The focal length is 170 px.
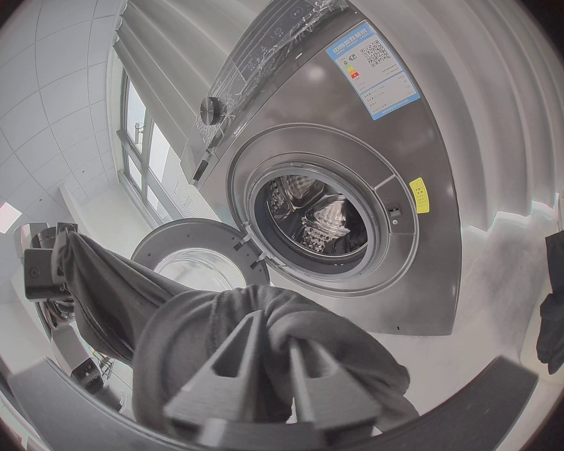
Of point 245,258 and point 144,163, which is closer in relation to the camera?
point 245,258

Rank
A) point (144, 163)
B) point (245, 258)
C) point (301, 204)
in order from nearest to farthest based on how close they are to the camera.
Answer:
point (245, 258) → point (301, 204) → point (144, 163)

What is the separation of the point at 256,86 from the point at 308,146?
0.127 meters

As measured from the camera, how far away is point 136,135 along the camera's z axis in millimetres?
1545

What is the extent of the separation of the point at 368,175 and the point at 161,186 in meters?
2.890

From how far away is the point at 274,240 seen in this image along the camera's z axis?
1.628 feet

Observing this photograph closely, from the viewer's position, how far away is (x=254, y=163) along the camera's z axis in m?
0.330

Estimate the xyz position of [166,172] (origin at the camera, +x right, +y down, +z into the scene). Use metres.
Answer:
(-1.601, -0.749, 1.935)

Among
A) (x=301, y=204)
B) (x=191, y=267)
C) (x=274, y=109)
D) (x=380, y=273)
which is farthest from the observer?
(x=301, y=204)

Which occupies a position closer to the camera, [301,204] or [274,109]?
[274,109]

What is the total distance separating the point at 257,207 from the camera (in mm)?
422

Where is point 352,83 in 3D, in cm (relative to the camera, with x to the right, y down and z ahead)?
(8.8, -17.4, 15.6)

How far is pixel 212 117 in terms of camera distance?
26.8 cm

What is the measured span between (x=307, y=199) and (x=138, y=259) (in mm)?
633

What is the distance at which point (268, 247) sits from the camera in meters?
0.496

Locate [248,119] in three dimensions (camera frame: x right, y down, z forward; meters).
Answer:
(-0.057, -0.187, 0.258)

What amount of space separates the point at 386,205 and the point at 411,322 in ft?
1.180

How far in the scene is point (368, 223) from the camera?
0.269 meters

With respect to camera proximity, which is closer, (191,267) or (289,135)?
(289,135)

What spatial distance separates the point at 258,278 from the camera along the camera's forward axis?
0.495 meters

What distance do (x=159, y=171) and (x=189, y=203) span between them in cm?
71.3

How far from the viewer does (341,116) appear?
191 mm

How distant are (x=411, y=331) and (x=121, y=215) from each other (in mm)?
4465
